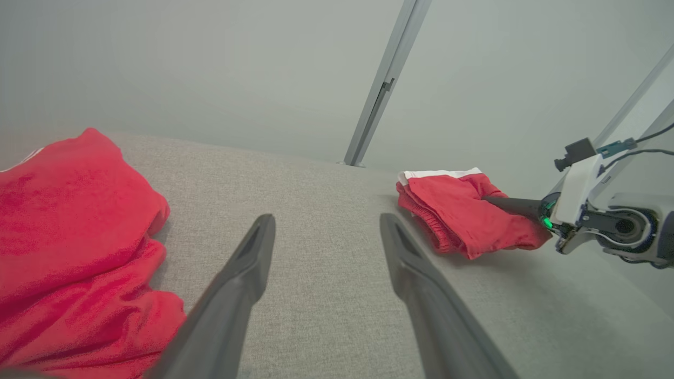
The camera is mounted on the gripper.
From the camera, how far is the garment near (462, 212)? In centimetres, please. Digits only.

32.9

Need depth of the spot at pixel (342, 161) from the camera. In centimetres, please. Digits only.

82.7

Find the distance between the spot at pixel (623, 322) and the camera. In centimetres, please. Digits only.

35.0

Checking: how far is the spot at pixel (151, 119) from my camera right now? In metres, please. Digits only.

0.607

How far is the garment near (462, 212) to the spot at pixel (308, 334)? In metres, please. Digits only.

0.238

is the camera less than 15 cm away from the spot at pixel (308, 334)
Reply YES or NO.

NO.

